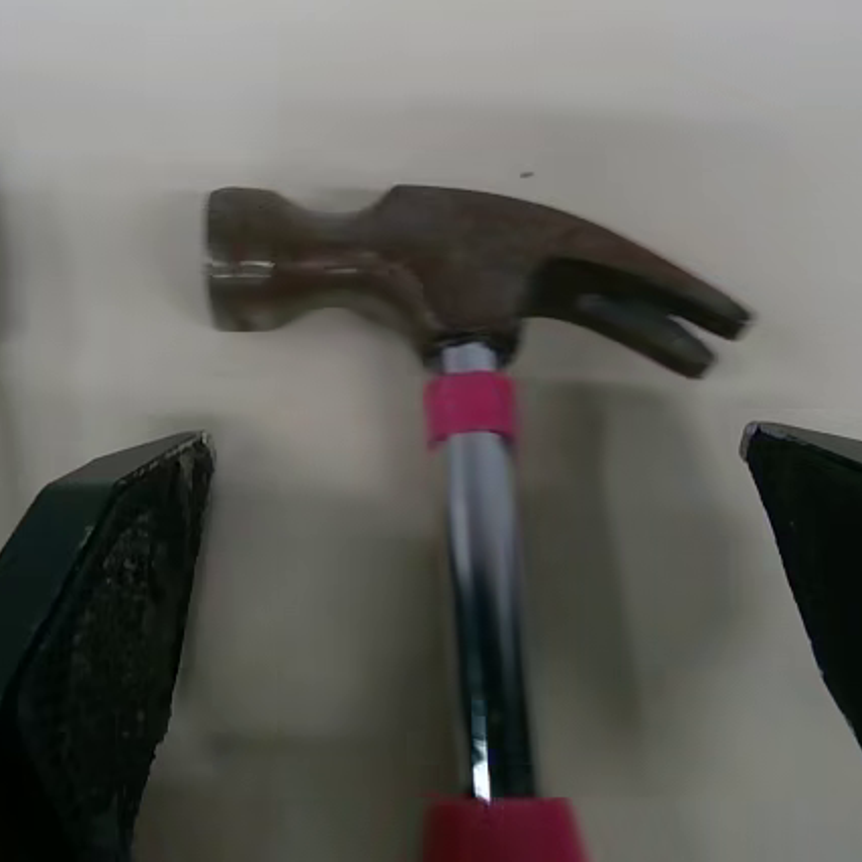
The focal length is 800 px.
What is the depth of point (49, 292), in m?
0.11
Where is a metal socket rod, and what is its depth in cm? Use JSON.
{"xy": [484, 569], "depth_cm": 8.8}
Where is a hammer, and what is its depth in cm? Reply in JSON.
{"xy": [450, 266], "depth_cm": 10.2}
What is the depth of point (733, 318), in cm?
10.3
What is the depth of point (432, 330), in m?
0.10
